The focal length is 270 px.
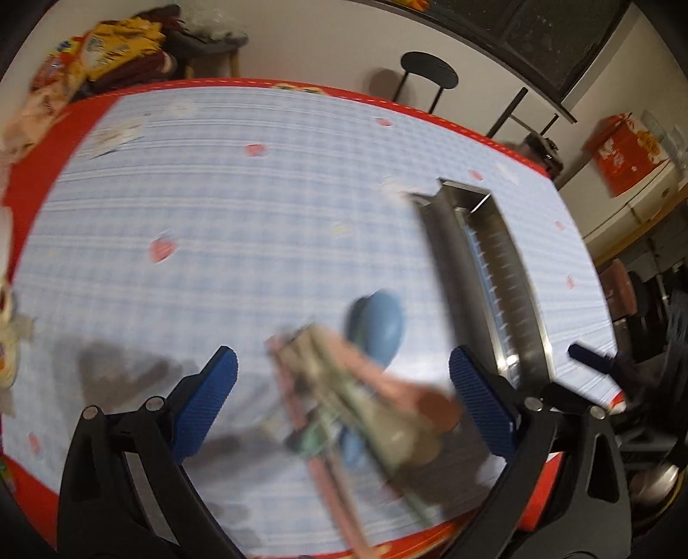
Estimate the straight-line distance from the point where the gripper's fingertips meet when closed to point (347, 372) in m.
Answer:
0.06

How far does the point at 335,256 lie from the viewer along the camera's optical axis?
0.808 ft

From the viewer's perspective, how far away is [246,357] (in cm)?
18.6

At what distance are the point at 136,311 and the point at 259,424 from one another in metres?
0.14

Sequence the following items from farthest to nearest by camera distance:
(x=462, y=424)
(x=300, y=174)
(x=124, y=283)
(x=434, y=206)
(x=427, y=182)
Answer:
(x=427, y=182) > (x=434, y=206) > (x=300, y=174) > (x=462, y=424) > (x=124, y=283)

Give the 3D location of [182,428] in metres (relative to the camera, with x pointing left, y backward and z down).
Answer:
(0.050, -0.060, 0.047)

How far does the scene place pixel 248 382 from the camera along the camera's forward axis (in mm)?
178

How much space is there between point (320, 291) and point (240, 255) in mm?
78

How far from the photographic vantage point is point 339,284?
0.23 metres

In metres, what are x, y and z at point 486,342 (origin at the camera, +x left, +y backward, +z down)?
(-0.136, -0.222, 0.063)

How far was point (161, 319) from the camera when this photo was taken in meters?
0.18

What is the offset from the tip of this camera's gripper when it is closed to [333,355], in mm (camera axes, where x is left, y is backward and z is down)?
(7, -54, 22)

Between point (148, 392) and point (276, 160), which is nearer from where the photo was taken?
point (148, 392)

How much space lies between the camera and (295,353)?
0.19 meters

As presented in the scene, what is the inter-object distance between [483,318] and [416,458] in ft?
0.47

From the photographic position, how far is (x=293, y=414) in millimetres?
177

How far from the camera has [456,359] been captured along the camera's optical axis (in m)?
0.10

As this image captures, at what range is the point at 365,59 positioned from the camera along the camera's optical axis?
86.2 centimetres

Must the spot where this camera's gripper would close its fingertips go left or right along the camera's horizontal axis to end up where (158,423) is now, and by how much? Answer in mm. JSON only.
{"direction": "left", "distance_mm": 54}

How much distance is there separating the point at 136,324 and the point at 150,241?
8.0 centimetres

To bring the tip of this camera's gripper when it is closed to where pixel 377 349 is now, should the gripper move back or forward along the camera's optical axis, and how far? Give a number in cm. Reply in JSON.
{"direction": "forward", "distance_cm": 6.7}

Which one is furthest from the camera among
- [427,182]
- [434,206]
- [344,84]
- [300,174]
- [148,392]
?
[344,84]

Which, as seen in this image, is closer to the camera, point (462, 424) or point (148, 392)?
point (148, 392)

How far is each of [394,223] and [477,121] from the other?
1.38m

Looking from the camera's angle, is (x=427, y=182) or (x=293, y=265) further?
(x=427, y=182)

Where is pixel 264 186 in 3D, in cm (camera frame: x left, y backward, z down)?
(8.3, -26.0, -9.4)
